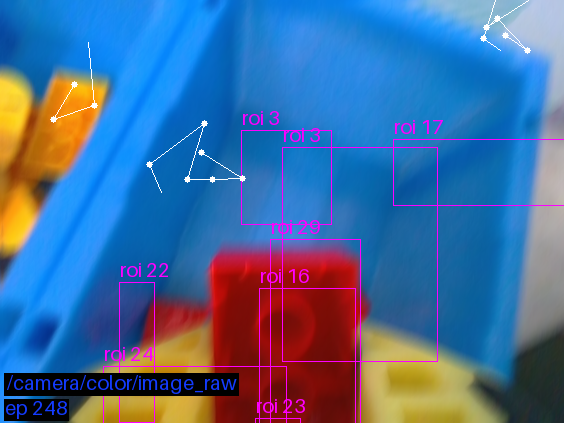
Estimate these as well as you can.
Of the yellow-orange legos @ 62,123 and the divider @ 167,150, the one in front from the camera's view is the divider.
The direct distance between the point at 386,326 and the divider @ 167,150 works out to 14.2cm.
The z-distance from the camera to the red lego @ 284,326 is 6.9cm.
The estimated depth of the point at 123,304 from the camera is 14.7cm.
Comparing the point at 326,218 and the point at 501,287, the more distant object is the point at 326,218.
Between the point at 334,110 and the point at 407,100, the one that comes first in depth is the point at 407,100.
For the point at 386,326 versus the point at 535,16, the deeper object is the point at 535,16.
